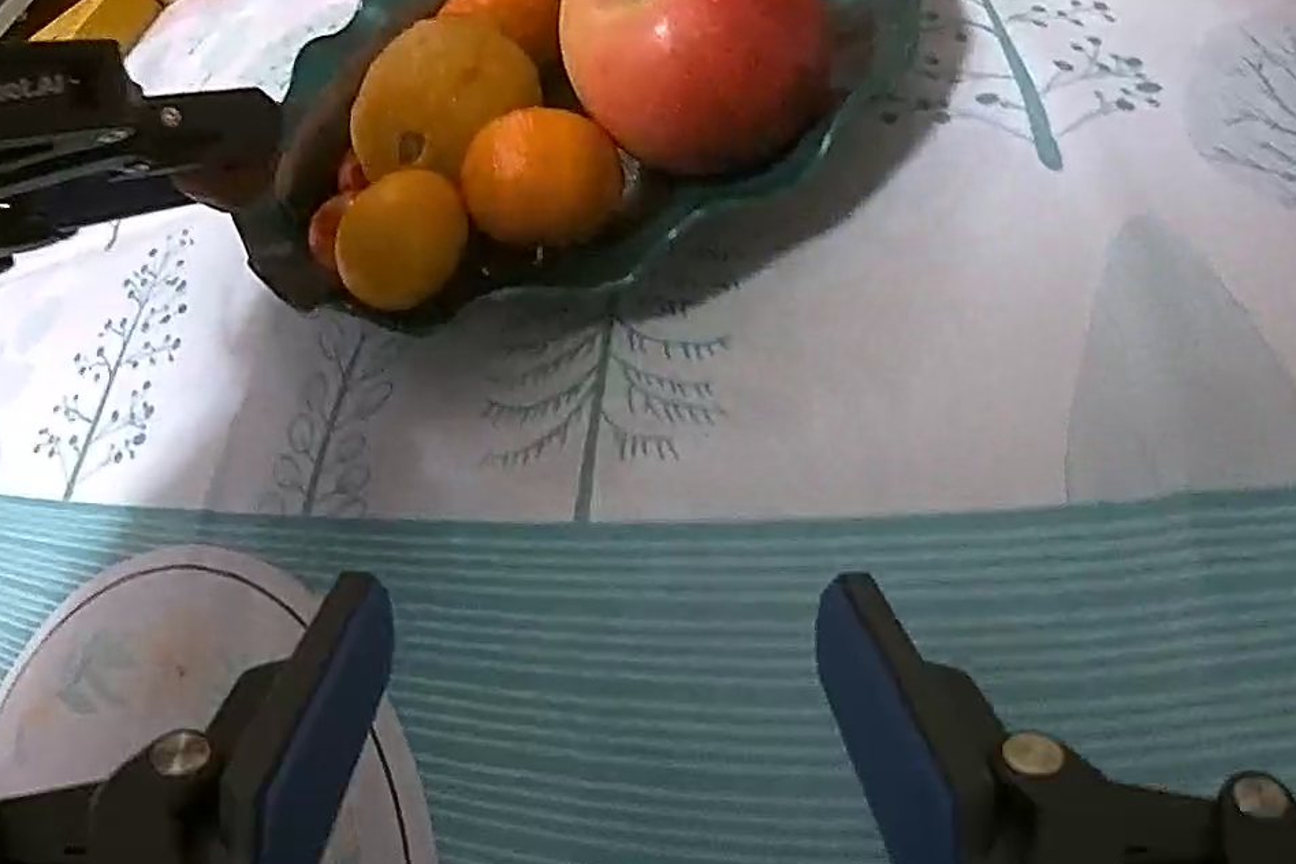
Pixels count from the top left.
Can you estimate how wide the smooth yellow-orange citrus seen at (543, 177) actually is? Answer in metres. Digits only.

0.039

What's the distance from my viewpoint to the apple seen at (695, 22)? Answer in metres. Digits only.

0.173

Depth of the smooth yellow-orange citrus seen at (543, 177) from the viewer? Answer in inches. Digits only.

7.6

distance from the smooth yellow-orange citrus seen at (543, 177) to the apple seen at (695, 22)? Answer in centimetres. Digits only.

5.0

